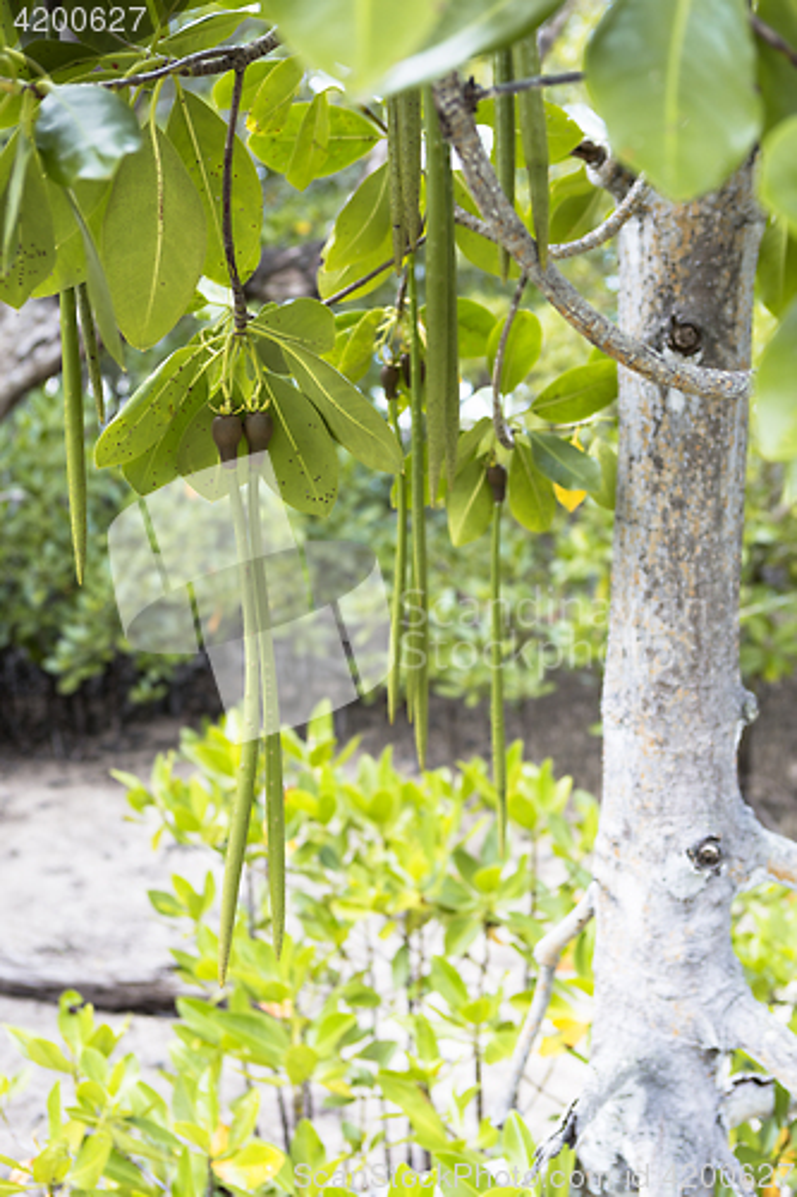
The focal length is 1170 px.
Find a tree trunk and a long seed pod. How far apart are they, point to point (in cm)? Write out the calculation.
Tree trunk: pixel (676, 714), depth ≈ 132.7 cm
Long seed pod: pixel (247, 731), depth ≈ 83.1 cm
Difference across the image ≈ 42.5 cm
Depth difference = 132.7 - 83.1 = 49.6 cm
Distance = √(difference across the image² + depth difference²) = √(42.5² + 49.6²) = 65.3 cm
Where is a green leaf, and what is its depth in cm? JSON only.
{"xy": [154, 242], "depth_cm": 94.1}
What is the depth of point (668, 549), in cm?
129.1
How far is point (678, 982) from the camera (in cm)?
135.3
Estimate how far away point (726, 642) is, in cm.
133.2
